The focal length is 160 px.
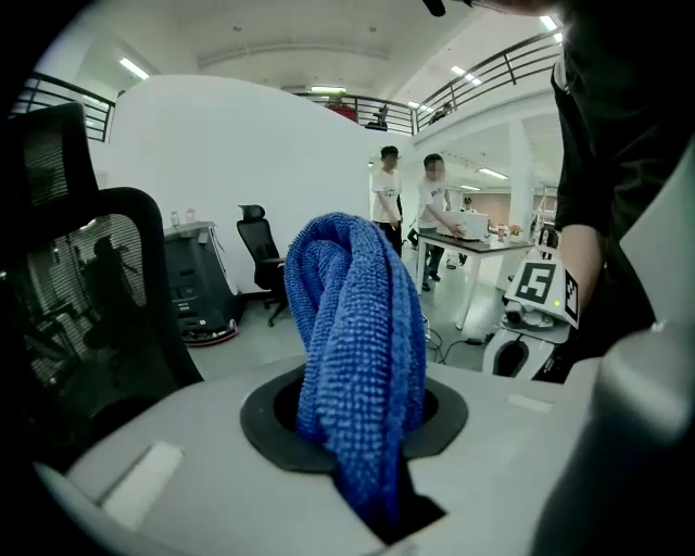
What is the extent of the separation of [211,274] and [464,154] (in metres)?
5.24

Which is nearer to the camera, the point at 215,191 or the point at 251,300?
the point at 215,191

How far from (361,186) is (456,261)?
2188 mm

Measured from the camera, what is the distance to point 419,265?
177.6 centimetres

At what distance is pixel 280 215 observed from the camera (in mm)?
1652

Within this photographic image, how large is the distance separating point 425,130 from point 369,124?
3.958 ft

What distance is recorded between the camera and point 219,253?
4.325 ft

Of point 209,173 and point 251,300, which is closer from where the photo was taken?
point 209,173

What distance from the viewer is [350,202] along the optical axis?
1808mm

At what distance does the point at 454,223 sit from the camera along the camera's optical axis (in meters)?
1.36

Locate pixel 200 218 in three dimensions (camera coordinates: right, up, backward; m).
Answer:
(-1.623, 0.582, -1.370)

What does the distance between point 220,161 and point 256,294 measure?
1611mm

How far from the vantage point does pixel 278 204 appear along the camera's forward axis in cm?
160.3

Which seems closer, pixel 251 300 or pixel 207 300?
pixel 207 300

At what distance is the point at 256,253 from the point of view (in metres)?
1.41

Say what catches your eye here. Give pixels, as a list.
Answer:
- cloth [357,349]

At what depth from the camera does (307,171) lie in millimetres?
1568

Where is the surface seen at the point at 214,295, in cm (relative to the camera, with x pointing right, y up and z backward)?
(-116.1, -20.7, -116.8)
